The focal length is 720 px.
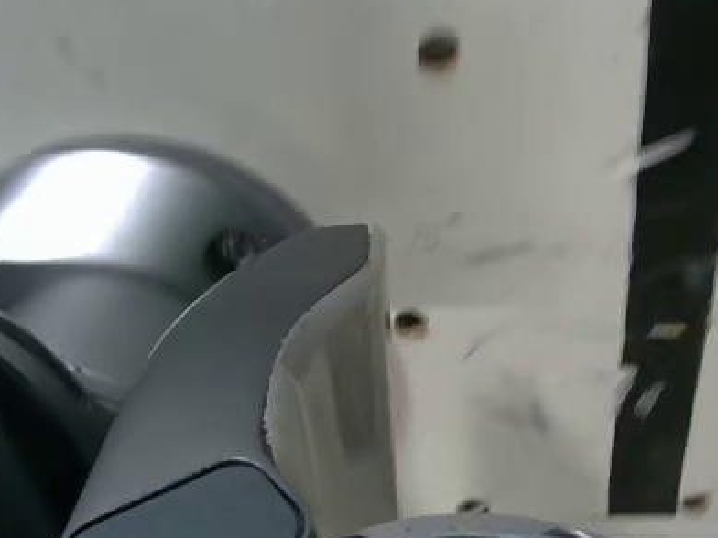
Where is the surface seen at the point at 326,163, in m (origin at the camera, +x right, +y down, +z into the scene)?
(-0.007, -0.023, 0.162)

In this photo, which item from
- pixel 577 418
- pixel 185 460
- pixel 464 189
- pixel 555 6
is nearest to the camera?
pixel 185 460

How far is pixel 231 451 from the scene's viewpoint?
0.074 meters

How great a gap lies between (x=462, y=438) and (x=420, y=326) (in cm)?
4.1

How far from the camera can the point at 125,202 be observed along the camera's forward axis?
0.159 m

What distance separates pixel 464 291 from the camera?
0.176m

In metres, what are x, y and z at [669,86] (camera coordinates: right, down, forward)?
(0.063, -0.037, 0.145)

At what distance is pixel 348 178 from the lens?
163mm

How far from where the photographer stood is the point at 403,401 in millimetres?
196

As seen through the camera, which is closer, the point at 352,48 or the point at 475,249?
the point at 352,48

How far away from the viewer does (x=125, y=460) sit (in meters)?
0.076

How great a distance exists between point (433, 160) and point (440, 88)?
16 mm

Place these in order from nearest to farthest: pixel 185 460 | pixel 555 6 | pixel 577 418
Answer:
1. pixel 185 460
2. pixel 555 6
3. pixel 577 418

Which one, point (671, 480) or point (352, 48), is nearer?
point (352, 48)

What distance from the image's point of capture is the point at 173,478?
7.3 centimetres

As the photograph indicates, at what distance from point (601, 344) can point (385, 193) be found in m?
0.068

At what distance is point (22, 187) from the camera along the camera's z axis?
165mm

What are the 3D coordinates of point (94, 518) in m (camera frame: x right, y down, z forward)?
(-0.026, 0.025, 0.070)

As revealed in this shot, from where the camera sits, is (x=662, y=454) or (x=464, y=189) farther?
(x=662, y=454)

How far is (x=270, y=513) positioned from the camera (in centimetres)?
6.7

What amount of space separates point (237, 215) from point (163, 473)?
94 mm

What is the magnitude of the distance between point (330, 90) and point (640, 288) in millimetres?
86
